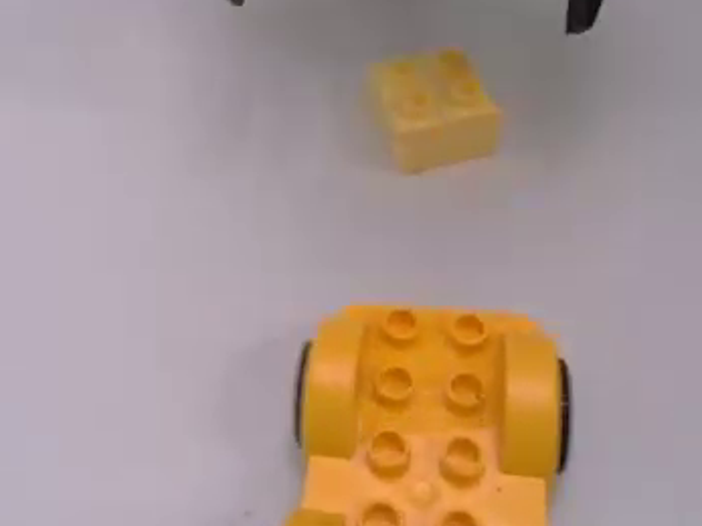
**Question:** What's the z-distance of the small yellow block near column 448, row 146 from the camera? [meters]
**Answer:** The small yellow block near column 448, row 146 sits about 0.251 meters away.

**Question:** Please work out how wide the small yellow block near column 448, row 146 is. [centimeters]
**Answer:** I'd put it at 3.5 centimeters.

